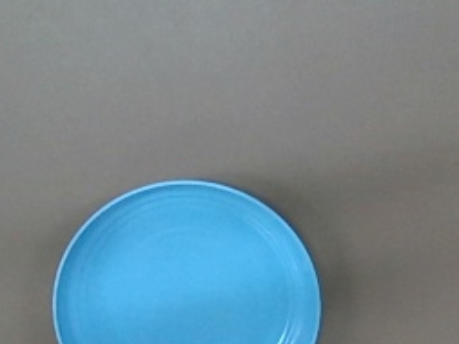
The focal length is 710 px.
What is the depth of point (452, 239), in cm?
54.1
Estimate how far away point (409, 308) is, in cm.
55.4
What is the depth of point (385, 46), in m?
0.502
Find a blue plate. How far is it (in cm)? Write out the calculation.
Pixel: (185, 299)
Opposite edges: (53, 306), (320, 306)
Span in pixels = 320 - 53 = 267 px
Actual span ≈ 19.7 cm
Distance from the camera = focal length · actual span / span in pixels = 710 · 19.7 / 267 = 52.4 cm
